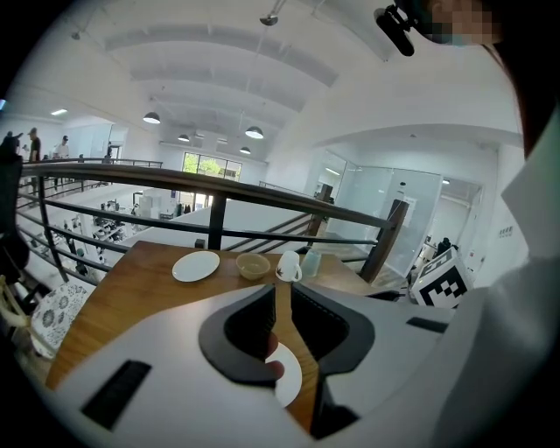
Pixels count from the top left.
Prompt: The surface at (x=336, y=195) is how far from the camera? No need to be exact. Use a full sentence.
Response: The surface at (x=336, y=195) is at a depth of 414 centimeters.

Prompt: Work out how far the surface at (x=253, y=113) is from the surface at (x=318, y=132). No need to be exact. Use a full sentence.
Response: distance from the surface at (x=253, y=113) to the surface at (x=318, y=132) is roughly 231 centimeters

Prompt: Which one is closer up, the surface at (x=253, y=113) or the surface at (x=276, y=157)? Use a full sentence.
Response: Checking the surface at (x=253, y=113) against the surface at (x=276, y=157), the one with less depth is the surface at (x=253, y=113).

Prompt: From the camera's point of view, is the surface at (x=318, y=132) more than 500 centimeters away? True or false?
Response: false

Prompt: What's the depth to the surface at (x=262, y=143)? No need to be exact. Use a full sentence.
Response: The surface at (x=262, y=143) has a depth from the camera of 502 centimeters.

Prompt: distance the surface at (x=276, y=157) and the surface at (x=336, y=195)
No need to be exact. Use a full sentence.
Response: A string stretched from the surface at (x=276, y=157) to the surface at (x=336, y=195) would measure 263 centimeters.

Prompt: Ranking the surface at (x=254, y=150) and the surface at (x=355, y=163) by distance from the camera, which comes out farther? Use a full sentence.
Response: Comparing the surface at (x=254, y=150) with the surface at (x=355, y=163), the object at greater depth is the surface at (x=254, y=150).

